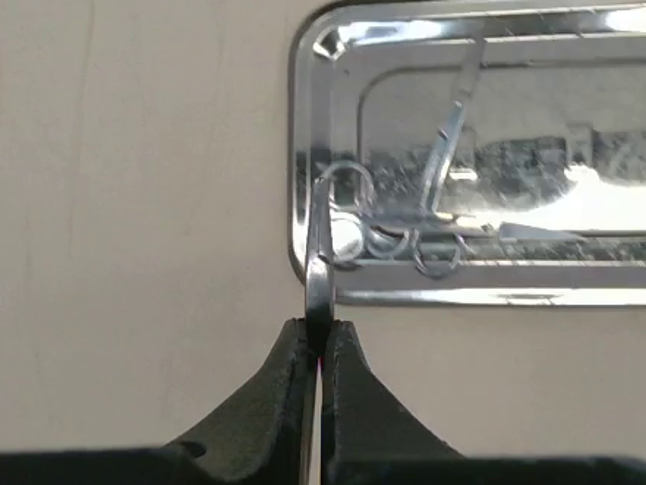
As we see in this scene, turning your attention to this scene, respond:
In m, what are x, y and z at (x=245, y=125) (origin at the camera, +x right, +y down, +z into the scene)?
(-0.044, -0.066, 0.325)

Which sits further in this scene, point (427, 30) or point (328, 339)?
point (427, 30)

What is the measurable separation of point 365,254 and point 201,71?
5.60 inches

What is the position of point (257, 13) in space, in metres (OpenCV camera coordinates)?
(-0.037, -0.130, 0.326)

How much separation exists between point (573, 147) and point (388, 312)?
13.0 cm

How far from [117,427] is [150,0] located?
0.815ft

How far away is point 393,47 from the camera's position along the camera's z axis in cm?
30.9

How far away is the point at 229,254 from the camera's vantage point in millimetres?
324

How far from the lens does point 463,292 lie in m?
0.296

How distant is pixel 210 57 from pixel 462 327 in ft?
0.679

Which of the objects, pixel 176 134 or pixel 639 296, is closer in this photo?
pixel 639 296

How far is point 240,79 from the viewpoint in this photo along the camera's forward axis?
32.6 cm

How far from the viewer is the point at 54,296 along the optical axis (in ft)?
1.127

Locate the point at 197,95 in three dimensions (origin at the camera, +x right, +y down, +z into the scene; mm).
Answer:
(-72, -84, 331)

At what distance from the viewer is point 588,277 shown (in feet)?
0.936

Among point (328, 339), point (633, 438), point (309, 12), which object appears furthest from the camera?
point (309, 12)

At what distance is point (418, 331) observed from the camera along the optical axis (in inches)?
11.88

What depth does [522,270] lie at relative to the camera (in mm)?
292

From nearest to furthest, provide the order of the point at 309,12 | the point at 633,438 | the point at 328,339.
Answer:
the point at 328,339 → the point at 633,438 → the point at 309,12

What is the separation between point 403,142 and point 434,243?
0.186ft

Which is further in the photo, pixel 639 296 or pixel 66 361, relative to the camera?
pixel 66 361

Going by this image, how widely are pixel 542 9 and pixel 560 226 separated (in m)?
0.115

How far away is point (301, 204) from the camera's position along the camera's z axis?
31.4 centimetres
